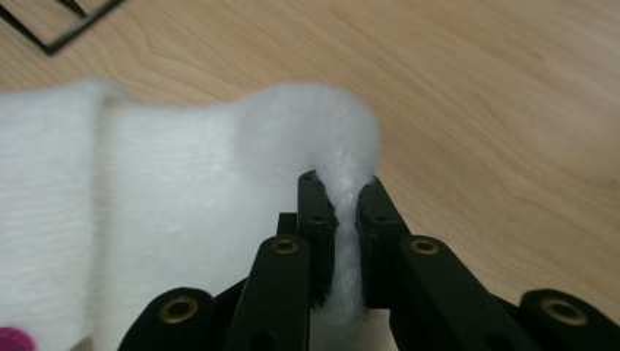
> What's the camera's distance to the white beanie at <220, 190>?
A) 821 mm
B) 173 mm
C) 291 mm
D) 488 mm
B) 173 mm
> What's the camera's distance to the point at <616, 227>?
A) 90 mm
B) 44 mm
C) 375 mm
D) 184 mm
D) 184 mm
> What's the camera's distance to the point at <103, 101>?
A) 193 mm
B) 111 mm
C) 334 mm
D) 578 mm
A) 193 mm
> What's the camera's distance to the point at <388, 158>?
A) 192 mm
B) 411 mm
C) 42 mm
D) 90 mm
A) 192 mm
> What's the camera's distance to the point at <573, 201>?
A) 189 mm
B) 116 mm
A) 189 mm
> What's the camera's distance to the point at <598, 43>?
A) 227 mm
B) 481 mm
A) 227 mm
